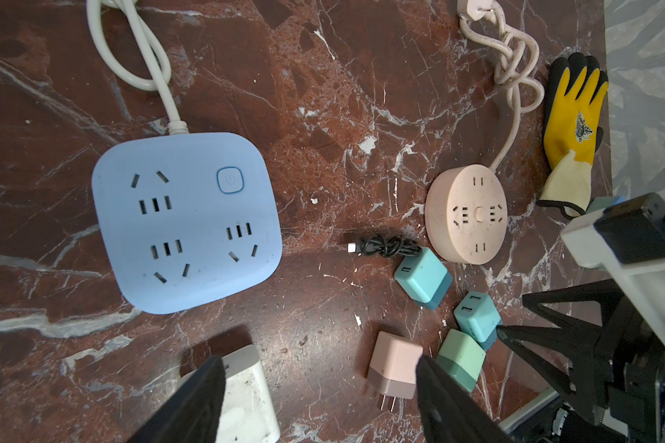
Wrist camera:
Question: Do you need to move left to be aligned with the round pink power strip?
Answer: no

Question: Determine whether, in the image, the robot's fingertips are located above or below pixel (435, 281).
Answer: below

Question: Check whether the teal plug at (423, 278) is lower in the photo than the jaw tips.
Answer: no

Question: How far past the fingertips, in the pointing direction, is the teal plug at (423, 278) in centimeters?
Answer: 13 cm

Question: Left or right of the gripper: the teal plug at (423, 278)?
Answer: right

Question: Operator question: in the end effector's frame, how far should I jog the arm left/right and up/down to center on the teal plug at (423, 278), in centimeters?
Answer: right 10 cm / down 6 cm

